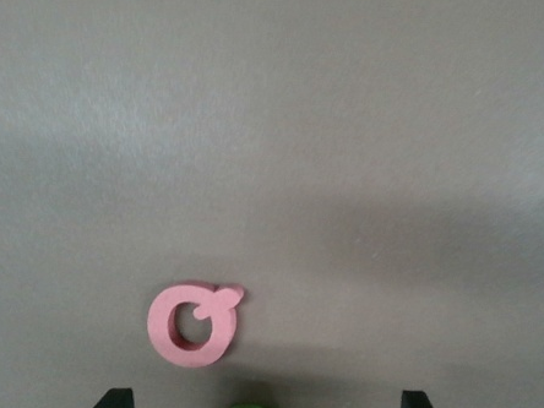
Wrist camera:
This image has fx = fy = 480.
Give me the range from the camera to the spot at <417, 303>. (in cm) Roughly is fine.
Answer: 18
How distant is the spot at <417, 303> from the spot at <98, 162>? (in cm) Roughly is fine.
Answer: 13
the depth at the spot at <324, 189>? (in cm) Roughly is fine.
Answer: 18
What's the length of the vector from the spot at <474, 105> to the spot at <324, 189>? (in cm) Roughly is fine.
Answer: 6
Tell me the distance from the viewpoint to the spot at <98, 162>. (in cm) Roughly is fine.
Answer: 19
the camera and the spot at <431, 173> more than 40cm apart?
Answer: No.
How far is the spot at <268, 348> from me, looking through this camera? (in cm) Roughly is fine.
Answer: 18
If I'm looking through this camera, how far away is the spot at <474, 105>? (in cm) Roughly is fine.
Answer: 17
